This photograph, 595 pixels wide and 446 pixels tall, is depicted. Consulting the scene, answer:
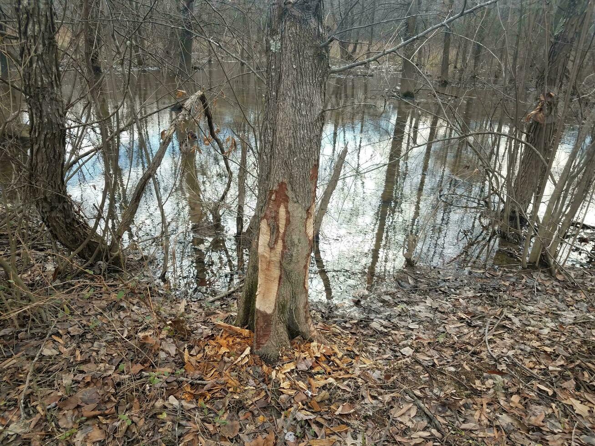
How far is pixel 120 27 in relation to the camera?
17.5 feet

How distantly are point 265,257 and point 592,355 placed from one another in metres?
3.26

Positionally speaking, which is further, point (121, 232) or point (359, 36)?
point (359, 36)

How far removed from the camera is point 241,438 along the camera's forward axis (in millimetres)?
2639

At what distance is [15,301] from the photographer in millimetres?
3236

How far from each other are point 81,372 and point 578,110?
9032mm

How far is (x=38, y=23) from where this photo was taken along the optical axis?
346 cm

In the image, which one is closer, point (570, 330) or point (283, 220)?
point (283, 220)

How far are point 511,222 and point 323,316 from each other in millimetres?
5339

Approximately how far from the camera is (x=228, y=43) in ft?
18.6

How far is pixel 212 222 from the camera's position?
7539 mm

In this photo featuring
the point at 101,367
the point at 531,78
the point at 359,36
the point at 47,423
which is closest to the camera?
the point at 47,423

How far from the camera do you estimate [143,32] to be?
7.16 m

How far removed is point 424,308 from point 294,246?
9.04 ft

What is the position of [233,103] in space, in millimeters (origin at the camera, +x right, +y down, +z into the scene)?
(-1206, -2245, 7020)

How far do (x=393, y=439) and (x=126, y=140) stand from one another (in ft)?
39.0

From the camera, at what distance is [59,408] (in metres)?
2.62

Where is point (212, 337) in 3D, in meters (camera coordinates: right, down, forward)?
(-0.81, 1.08, 3.54)

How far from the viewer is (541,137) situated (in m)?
6.73

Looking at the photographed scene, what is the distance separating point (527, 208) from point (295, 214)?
677 cm

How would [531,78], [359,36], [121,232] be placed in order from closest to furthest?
[121,232] < [531,78] < [359,36]

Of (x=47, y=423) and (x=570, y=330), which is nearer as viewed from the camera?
(x=47, y=423)

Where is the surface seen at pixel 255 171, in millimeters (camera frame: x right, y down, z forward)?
(-861, -1053, 7684)
